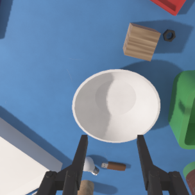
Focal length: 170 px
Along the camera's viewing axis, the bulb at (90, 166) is 304 millimetres out.
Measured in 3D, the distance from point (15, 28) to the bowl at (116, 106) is 168 millimetres.
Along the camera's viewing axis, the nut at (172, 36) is 200 millimetres out.
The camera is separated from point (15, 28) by 215 millimetres.
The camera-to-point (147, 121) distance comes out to 238 millimetres.
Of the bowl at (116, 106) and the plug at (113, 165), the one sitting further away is the plug.
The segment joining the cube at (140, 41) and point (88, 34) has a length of 68 millimetres.
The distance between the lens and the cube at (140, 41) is 180 millimetres.
